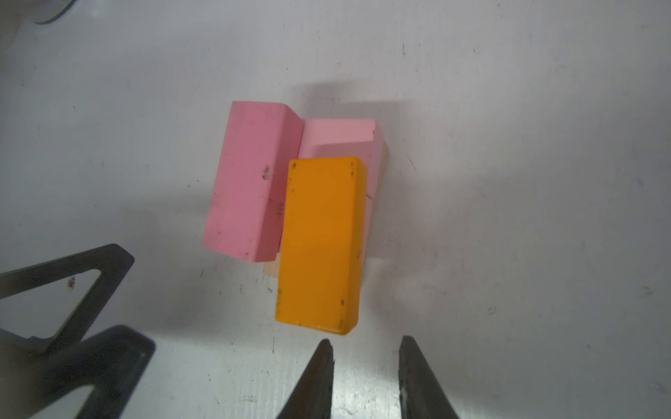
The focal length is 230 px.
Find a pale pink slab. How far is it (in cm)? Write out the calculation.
Location: (264, 130)
Opposite edges: (237, 258), (269, 103)
Span in the image = sqrt((269 - 237)**2 + (258 - 103)**2) = 158 px
Actual span ~ 6.3 cm
Depth = focal length * actual span / span in the image = 230 * 6.3 / 158 = 9.2 cm
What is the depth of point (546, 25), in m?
0.105
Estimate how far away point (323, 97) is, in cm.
13.4
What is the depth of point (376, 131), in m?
0.099
